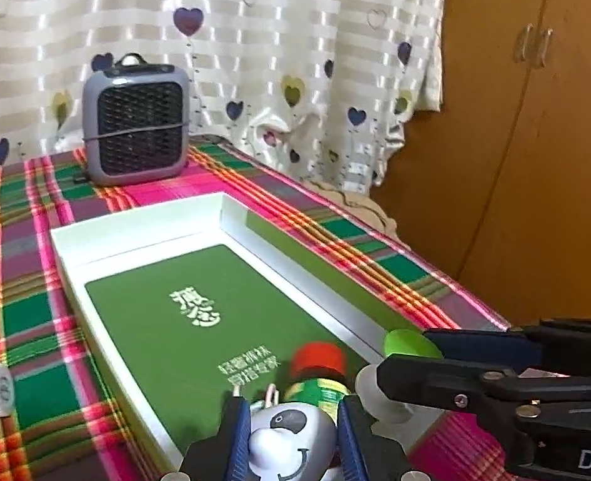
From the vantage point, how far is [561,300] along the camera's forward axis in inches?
29.71

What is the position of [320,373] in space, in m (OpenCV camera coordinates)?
(0.012, 0.061, 0.171)

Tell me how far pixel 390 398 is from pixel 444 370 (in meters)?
0.027

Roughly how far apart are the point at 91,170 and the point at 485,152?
0.856 metres

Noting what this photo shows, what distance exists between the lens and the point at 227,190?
418 mm

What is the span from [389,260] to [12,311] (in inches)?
11.96

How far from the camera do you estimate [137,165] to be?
1.275 feet

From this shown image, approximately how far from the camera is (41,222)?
0.309 m

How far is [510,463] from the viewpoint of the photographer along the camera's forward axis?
0.077 m

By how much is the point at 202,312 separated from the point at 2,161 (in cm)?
56.3

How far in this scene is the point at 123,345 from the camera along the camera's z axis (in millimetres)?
197

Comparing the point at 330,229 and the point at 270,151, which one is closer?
the point at 330,229

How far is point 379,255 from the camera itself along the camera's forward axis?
338 mm

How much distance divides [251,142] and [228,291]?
678 millimetres

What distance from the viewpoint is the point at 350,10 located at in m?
0.800

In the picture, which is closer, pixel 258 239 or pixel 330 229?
pixel 258 239

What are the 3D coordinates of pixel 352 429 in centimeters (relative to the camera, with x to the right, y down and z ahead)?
(1.5, 5.0, 9.3)

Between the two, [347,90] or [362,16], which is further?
[347,90]

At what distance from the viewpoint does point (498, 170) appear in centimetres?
84.2

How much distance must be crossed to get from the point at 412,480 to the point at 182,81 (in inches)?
16.32

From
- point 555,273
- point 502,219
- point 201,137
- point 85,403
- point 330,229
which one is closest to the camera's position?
point 85,403

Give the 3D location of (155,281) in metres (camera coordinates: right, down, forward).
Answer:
(-0.097, 0.026, 0.252)

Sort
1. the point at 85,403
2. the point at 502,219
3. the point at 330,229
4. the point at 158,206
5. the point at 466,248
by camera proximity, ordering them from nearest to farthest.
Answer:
the point at 85,403 → the point at 158,206 → the point at 330,229 → the point at 502,219 → the point at 466,248
